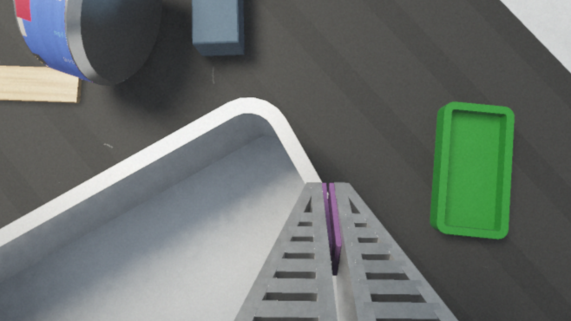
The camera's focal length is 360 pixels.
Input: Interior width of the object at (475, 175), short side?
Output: 1.4in.
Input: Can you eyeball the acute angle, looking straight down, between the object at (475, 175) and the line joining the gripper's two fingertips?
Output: 86°.
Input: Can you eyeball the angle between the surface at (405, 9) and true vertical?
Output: 90°.
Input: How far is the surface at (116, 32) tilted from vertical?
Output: 0°.
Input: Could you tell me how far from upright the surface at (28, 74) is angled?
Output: 90°.
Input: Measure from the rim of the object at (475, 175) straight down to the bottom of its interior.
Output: 0.3in.
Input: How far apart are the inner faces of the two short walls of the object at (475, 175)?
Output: 3.0in.
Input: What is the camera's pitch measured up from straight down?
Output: 5°.
